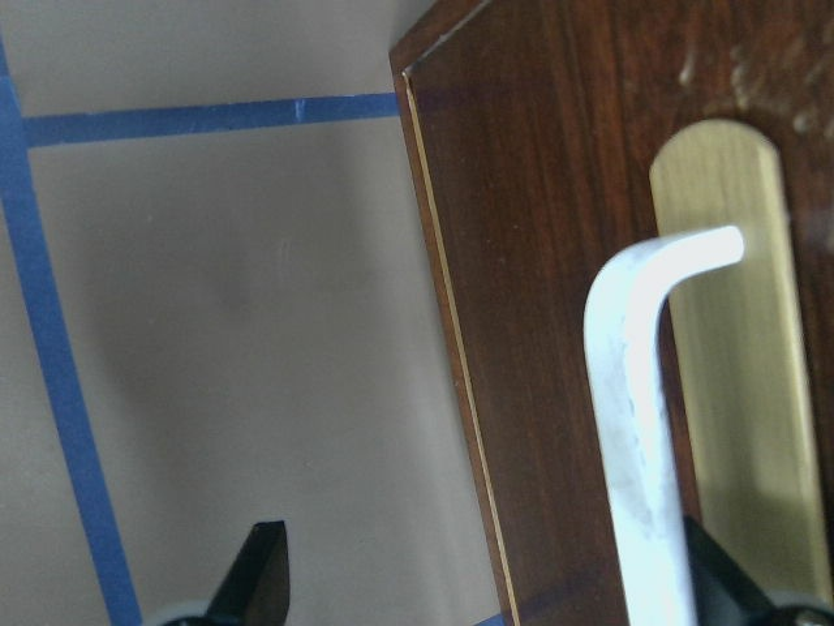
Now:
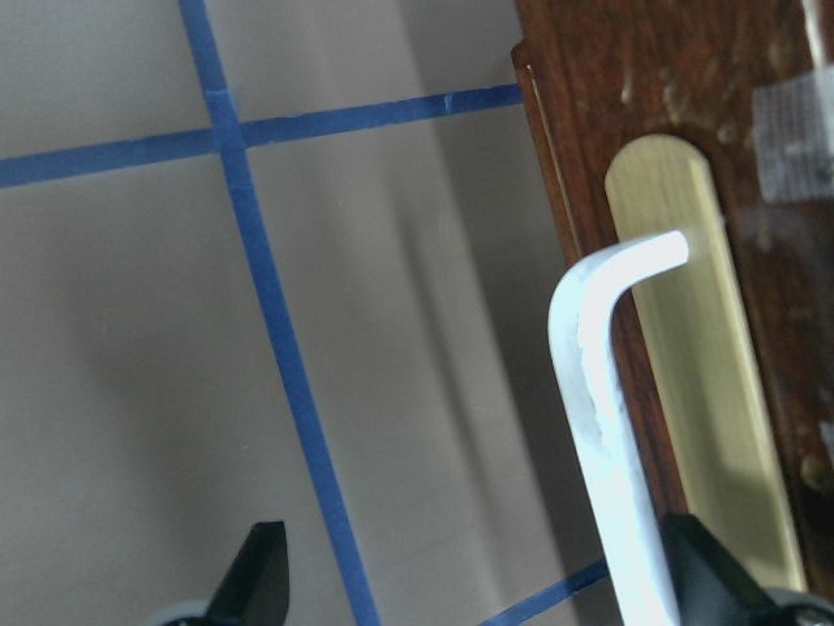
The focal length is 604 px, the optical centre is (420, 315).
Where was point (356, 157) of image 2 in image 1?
[174, 166]
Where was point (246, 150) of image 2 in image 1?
[28, 150]
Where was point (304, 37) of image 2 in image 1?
[115, 20]
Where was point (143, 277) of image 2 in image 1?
out of view
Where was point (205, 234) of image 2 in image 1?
out of view
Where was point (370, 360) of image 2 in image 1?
[175, 406]
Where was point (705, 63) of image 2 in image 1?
moved
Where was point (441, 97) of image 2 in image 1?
[290, 102]
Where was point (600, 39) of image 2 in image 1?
moved
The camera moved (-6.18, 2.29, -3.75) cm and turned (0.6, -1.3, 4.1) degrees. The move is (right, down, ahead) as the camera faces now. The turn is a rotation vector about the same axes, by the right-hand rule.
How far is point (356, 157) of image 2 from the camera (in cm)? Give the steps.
Match in image 1: (174, 166)
Lens distortion: small
Without the rotation = (174, 166) rotated by (-0.6, 1.3, -4.1) degrees = (181, 191)
Disparity in x = 181 − 356 = -175 px
Pixels from centre = 181 − 420 = -239 px
Depth = (focal length × move right − pixels from centre × move ahead) / disparity = (604 × (-6.18) − (-239) × (-3.75)) / (-175) = (-3732.72 − 896.25) / (-175) = -4628.97 / (-175) = 26.5 cm
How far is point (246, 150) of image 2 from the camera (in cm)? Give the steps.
Match in image 1: (28, 150)
Lens distortion: small
Without the rotation = (28, 150) rotated by (-0.6, 1.3, -4.1) degrees = (38, 187)
Disparity in x = 38 − 246 = -208 px
Pixels from centre = 38 − 420 = -382 px
Depth = (focal length × move right − pixels from centre × move ahead) / disparity = (604 × (-6.18) − (-382) × (-3.75)) / (-208) = (-3732.72 − 1432.5) / (-208) = -5165.22 / (-208) = 24.8 cm
